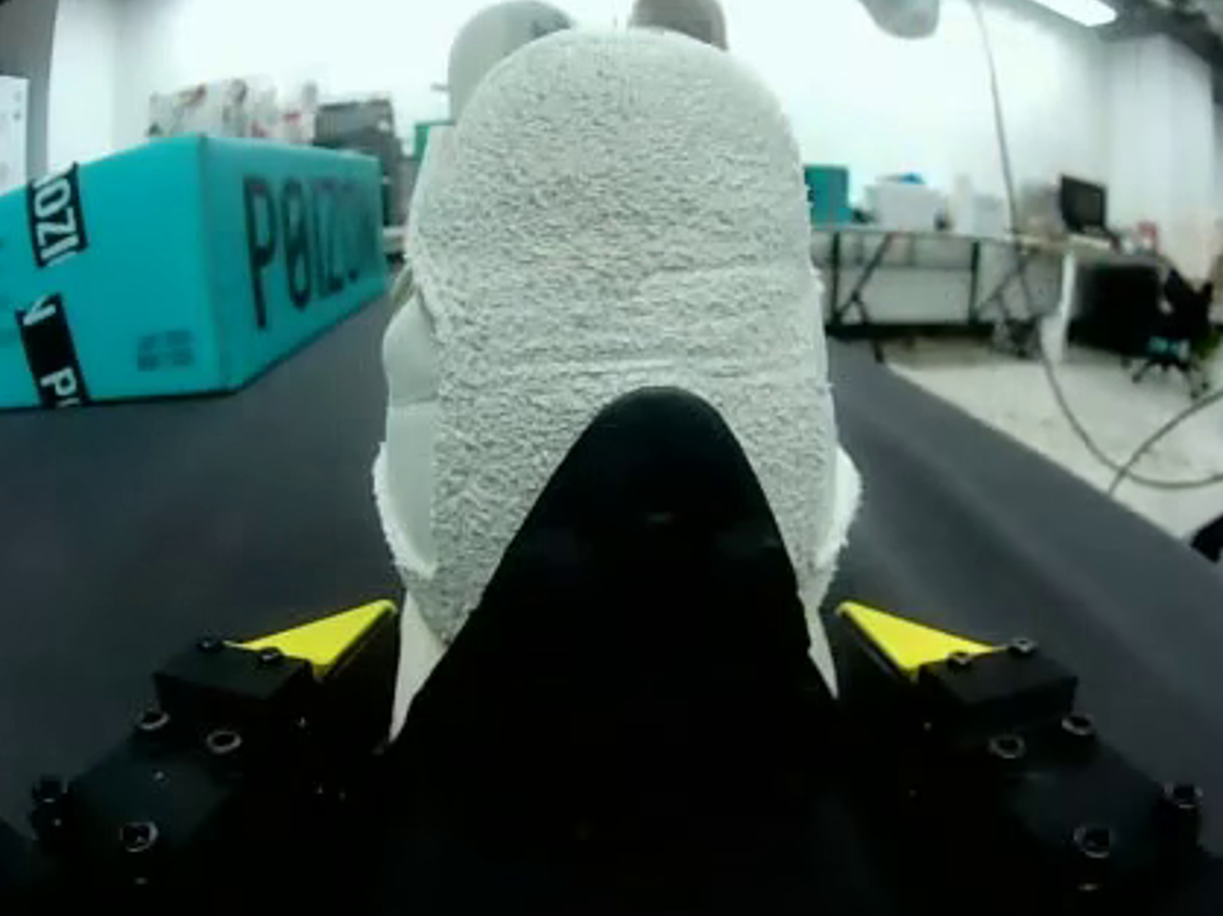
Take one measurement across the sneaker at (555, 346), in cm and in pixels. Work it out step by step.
True size ≈ 6.4 cm
Opposite edges: (383, 363), (823, 322)
Size in the image = √((823 − 383)² + (363 − 322)²) = 442 px
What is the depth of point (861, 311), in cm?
335.9
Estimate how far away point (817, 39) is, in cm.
293.8
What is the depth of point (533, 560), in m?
0.070
